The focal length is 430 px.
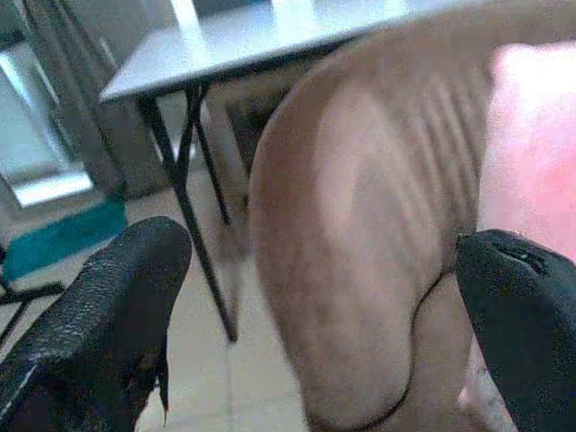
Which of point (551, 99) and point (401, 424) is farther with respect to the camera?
point (401, 424)

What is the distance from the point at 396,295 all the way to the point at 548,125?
0.264 m

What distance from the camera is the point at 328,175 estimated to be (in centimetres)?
51.6

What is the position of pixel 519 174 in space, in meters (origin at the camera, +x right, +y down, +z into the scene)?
(0.195, -0.035, 0.360)

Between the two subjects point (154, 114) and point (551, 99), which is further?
point (154, 114)

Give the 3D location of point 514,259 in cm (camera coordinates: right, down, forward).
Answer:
(4.2, 0.8, 8.0)

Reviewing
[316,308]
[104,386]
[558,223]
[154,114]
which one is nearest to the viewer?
[104,386]

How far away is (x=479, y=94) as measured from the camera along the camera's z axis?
64.6cm

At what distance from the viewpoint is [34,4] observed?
1381mm

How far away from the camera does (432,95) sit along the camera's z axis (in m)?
0.631

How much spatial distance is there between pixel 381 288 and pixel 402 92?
29.6 cm

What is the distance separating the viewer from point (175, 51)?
95.8 cm

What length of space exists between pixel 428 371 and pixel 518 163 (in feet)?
1.072

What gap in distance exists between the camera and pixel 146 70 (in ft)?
2.860

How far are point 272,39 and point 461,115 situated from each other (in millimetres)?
419

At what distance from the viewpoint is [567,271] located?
0.240 feet

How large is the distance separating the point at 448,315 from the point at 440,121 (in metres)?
0.287

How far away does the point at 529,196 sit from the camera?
34.6 centimetres

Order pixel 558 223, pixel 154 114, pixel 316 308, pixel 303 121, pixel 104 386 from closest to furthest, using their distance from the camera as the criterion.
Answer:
pixel 104 386 → pixel 558 223 → pixel 316 308 → pixel 303 121 → pixel 154 114

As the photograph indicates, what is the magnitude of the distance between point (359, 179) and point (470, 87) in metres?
0.254

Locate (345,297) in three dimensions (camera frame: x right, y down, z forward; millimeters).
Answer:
(62, 86, 458)

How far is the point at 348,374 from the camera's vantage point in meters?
0.462

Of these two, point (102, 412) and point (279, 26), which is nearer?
point (102, 412)
